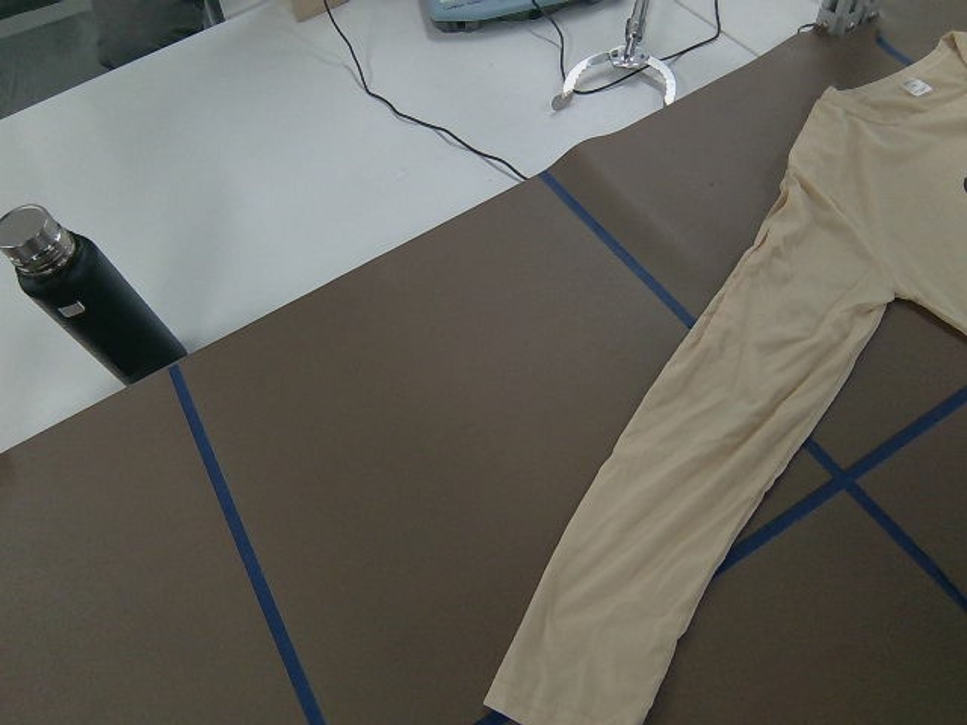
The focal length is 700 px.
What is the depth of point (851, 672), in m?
0.45
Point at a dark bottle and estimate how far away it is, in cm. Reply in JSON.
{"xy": [65, 272], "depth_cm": 60.0}
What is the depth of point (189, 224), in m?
0.89
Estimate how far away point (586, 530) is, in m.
0.51
